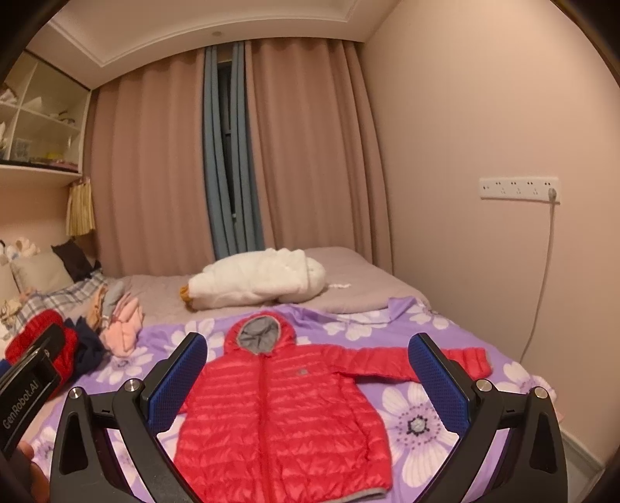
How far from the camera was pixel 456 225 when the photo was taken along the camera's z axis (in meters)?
0.832

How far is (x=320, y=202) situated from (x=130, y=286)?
1.275m

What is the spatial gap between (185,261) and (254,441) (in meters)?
1.394

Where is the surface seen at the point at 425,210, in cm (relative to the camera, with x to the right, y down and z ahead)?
(55.1, -26.0, 102.0)

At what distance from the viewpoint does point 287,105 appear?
1310 mm

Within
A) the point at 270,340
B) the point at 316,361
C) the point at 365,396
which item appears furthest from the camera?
the point at 270,340

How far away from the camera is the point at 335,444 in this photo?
23.7 cm

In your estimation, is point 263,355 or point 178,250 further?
point 178,250

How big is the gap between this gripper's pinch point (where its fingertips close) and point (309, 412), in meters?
0.253

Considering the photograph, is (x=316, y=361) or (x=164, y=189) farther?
(x=164, y=189)

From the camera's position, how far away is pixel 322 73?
51.62 inches

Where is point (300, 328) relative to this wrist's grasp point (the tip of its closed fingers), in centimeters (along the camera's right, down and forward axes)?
(-2.9, 13.6, 49.3)

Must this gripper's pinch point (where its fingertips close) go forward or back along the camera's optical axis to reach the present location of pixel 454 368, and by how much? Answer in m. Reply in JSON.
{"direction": "back", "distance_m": 0.060}

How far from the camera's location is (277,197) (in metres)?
1.423

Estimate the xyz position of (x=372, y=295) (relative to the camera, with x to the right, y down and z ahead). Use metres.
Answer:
(0.190, 0.097, 0.712)

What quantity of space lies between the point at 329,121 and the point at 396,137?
1.795 feet

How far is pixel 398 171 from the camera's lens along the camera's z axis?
1.155 metres

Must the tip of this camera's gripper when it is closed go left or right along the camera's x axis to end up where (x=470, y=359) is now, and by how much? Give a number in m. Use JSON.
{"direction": "right", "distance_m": 0.297}

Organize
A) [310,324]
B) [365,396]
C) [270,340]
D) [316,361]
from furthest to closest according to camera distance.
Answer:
1. [310,324]
2. [270,340]
3. [316,361]
4. [365,396]

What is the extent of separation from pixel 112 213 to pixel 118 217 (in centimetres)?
7.4

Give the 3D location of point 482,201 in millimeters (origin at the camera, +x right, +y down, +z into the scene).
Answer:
(618, -229, 665)

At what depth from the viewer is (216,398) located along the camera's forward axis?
33.3cm

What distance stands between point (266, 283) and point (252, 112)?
119.2cm

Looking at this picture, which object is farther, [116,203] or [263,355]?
[116,203]

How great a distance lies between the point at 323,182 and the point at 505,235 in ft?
3.741

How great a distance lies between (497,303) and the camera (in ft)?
2.176

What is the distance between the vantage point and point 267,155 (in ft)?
4.481
